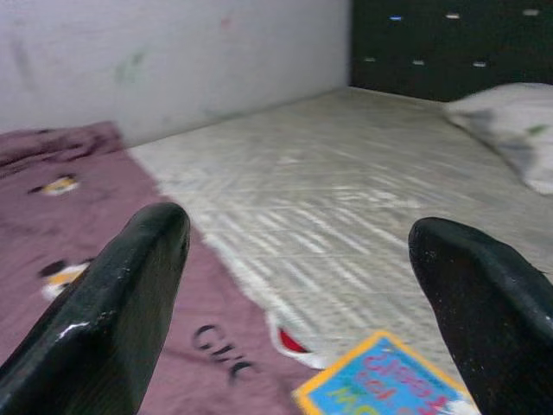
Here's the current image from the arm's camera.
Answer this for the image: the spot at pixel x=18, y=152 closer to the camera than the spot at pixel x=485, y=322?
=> No.
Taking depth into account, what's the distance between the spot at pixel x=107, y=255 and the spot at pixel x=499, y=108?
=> Around 1.308 m.
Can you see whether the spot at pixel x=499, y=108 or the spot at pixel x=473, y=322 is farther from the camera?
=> The spot at pixel x=499, y=108.
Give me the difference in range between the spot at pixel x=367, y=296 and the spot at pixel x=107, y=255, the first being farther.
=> Around 0.540 m.
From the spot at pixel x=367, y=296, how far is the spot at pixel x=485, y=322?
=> Around 0.568 m.
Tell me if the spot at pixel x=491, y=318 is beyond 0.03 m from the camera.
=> Yes.
